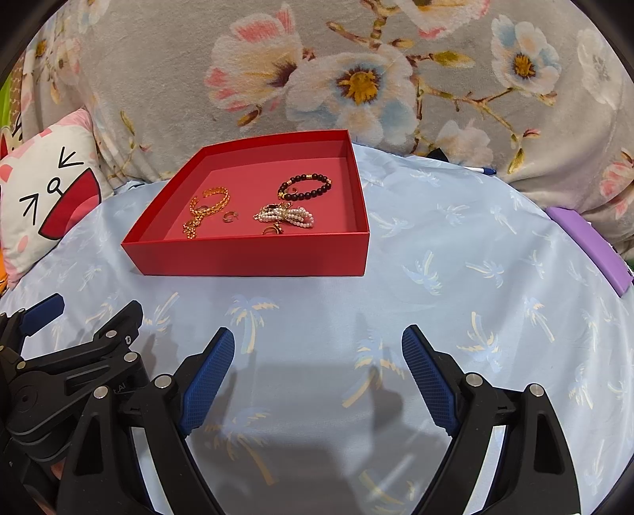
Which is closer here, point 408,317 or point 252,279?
point 408,317

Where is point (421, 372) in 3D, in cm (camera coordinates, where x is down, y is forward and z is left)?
(4.3, 8.8, -4.2)

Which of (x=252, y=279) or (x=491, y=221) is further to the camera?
(x=491, y=221)

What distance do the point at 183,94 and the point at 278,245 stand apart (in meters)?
0.39

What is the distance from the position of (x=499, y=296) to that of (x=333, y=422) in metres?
0.18

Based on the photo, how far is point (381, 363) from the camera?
15.0 centimetres

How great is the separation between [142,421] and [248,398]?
0.286 ft

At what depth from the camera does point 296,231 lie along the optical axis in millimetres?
255

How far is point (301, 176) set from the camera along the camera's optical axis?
0.32 meters

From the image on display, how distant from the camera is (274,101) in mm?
346

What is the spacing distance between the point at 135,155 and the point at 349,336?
1.929ft

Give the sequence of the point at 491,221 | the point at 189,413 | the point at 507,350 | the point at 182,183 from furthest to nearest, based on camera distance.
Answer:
the point at 182,183 > the point at 491,221 > the point at 507,350 > the point at 189,413

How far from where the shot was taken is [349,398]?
133 millimetres

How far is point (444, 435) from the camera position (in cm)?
10.6

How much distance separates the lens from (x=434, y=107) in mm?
319

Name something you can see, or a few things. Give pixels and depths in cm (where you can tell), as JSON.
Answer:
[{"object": "ring", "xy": [274, 229]}, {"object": "palm-print sheet", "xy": [455, 277], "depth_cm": 20.8}]

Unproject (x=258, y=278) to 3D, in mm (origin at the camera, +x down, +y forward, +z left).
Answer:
(11, 214, 53)

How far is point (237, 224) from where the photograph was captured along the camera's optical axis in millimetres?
270
